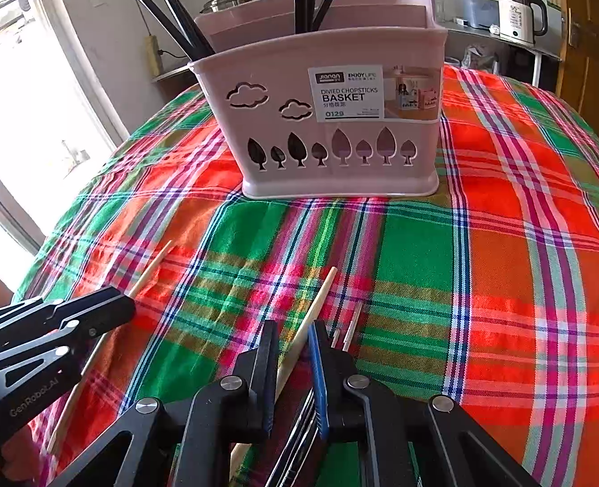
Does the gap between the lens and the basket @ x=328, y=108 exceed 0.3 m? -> no
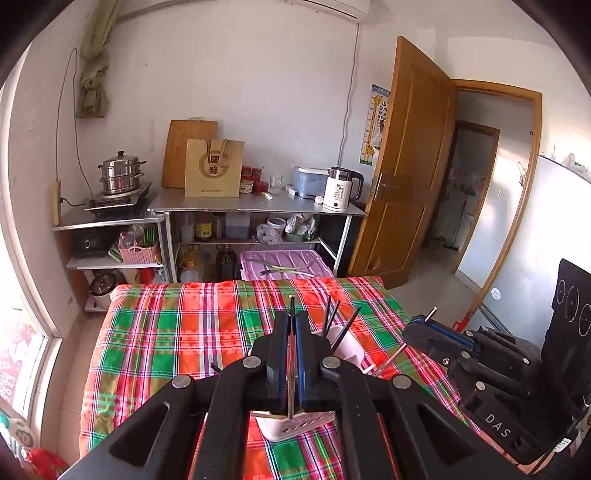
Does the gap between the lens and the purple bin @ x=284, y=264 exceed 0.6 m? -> yes
